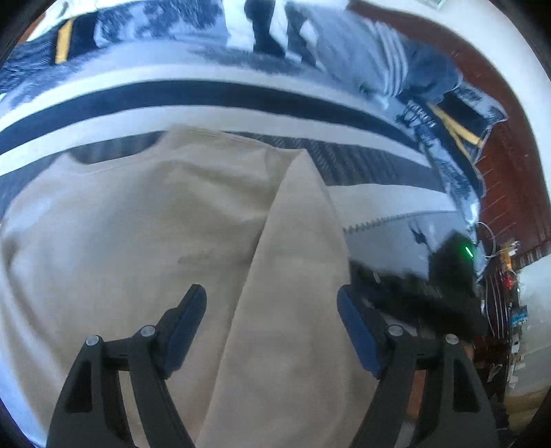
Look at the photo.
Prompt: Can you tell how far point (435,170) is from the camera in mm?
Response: Approx. 560 millimeters

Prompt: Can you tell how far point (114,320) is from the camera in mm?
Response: Approx. 128 millimeters

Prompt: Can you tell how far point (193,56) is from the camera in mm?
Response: Approx. 352 millimeters

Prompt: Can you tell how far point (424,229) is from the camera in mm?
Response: Approx. 373 millimeters

